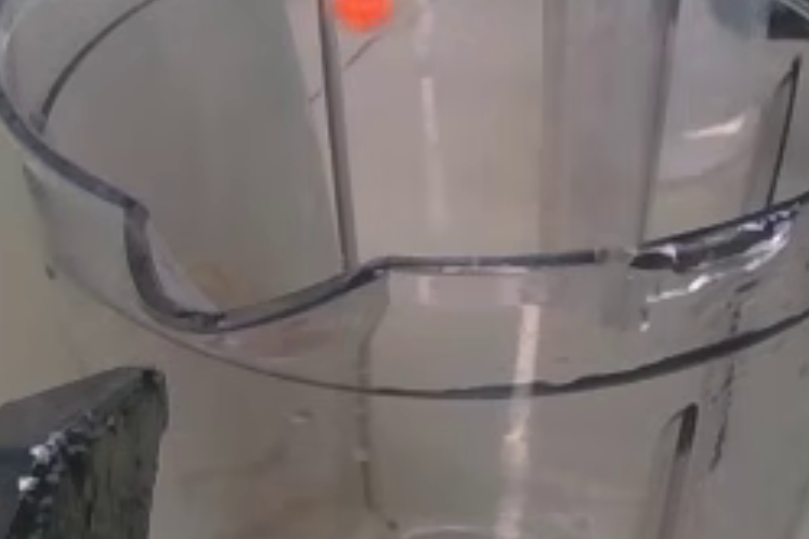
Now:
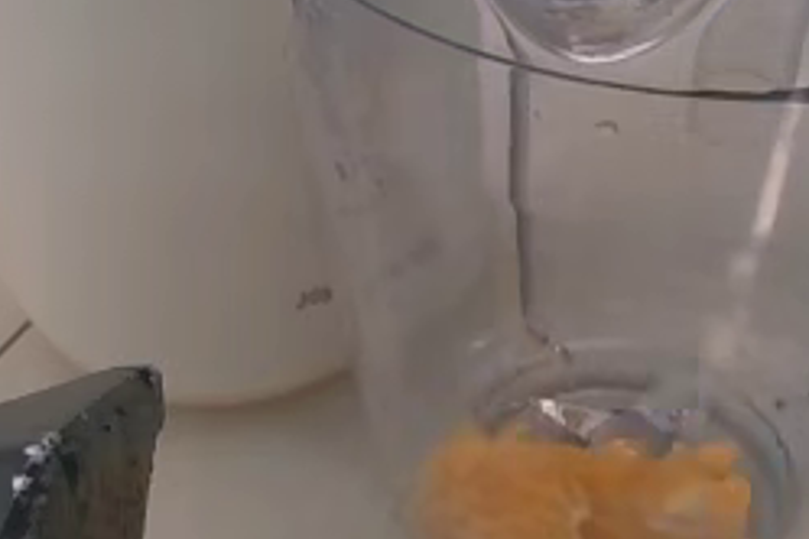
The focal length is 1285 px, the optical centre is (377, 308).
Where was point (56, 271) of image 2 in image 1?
out of view
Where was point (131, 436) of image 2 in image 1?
on the gripper
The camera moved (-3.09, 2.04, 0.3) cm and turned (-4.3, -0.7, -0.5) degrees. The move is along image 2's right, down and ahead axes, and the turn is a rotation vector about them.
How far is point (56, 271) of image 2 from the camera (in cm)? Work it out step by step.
Same point in image 1: out of view, so can't triangulate
Estimated depth ≈ 29.4 cm
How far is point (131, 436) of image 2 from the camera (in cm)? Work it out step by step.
Same point in image 1: it moves with the camera, so can't triangulate
Estimated depth ≈ 9.5 cm
